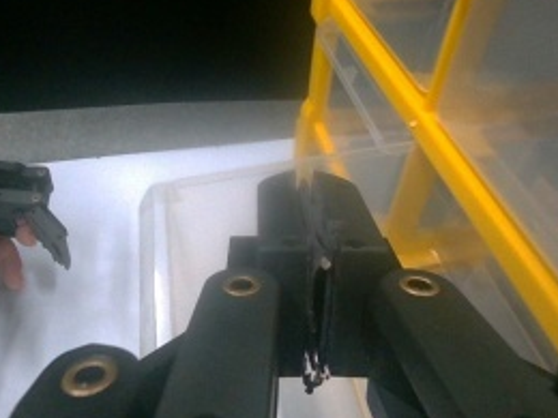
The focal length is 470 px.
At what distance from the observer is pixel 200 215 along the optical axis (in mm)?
204

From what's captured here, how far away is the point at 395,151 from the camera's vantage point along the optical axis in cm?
20.1

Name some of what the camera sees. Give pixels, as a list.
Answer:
- tiny dark screw [314,374]

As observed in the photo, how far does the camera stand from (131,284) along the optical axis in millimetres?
377

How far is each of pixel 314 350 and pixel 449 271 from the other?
18.8 cm

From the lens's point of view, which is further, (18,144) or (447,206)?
(18,144)

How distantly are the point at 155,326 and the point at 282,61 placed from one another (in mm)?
1144

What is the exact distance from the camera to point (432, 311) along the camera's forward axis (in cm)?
6.6

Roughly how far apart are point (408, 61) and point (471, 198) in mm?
74

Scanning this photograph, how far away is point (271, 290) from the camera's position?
0.231 ft

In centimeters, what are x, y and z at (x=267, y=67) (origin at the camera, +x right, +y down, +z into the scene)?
(-3.2, -37.3, 121.4)

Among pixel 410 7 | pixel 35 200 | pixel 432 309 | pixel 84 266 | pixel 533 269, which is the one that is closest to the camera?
pixel 432 309

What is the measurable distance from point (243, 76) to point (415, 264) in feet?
3.467

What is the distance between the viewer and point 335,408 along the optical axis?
322 millimetres

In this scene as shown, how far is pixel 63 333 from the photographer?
34.5 cm

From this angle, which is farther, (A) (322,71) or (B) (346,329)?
(A) (322,71)

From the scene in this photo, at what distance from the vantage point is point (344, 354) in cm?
8.2

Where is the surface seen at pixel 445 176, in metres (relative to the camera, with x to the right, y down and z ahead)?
(0.063, -0.012, 0.179)
